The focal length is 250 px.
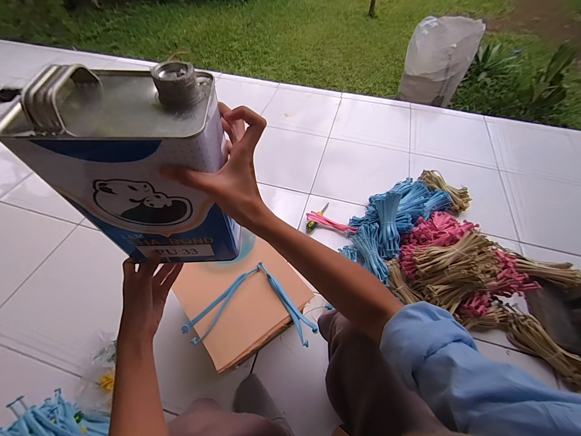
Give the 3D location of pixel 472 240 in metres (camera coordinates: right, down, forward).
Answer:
(0.500, 0.063, 0.690)

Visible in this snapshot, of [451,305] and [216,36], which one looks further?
[216,36]

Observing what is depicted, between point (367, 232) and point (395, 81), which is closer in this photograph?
point (367, 232)

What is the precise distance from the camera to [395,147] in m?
1.213

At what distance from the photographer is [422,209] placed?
84.3 cm

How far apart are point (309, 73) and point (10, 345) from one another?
7.203ft

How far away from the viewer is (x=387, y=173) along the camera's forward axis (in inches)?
51.00

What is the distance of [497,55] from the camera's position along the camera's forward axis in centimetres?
180.0

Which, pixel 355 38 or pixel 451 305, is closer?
pixel 451 305

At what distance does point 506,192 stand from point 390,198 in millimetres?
734

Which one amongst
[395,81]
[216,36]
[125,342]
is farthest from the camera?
[216,36]

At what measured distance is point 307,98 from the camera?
140.2cm

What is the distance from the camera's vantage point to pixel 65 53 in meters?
1.810

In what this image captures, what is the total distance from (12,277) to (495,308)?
1.547 m

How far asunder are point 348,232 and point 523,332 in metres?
0.545

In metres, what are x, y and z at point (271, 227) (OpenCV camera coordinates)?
(-0.022, 0.011, 0.292)

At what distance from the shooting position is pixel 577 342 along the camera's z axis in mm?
677

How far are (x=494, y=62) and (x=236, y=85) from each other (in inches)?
72.87

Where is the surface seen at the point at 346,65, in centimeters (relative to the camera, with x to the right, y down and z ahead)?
(46.7, -127.4, 209.9)

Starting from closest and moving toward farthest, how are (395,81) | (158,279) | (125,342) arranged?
(125,342)
(158,279)
(395,81)

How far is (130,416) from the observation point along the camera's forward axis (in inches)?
10.94

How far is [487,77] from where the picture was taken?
5.870 ft

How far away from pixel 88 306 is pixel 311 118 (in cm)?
130.8
